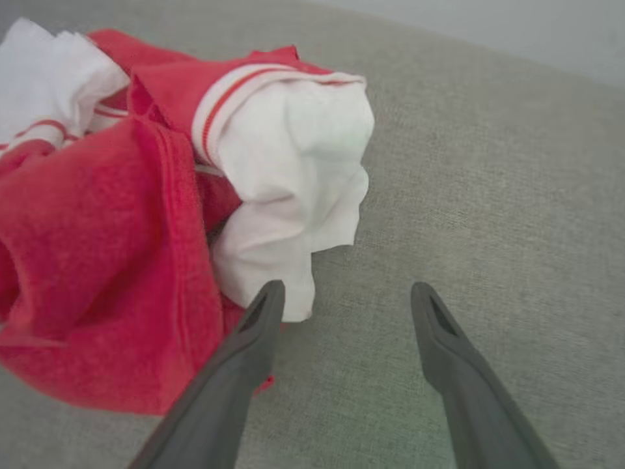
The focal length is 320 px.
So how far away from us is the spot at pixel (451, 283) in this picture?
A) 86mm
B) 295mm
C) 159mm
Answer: C
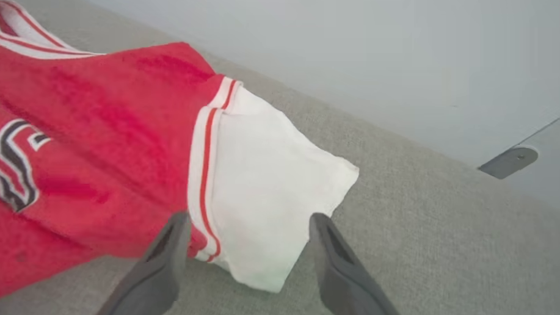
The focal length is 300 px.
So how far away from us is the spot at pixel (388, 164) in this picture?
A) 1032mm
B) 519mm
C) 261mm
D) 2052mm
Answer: C
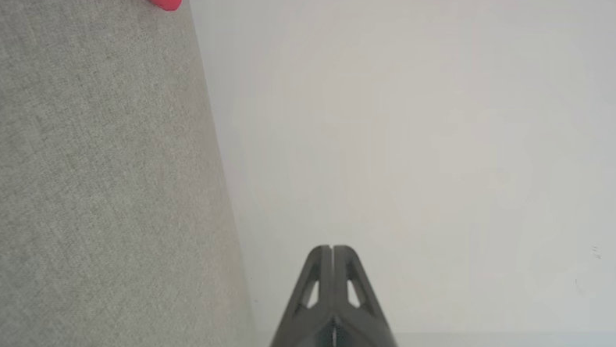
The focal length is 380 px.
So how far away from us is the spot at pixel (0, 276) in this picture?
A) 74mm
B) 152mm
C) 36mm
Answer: B
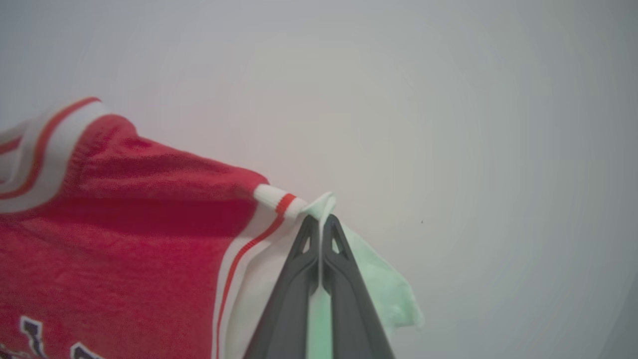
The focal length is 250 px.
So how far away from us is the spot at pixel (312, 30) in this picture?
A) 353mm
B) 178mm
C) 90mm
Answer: B
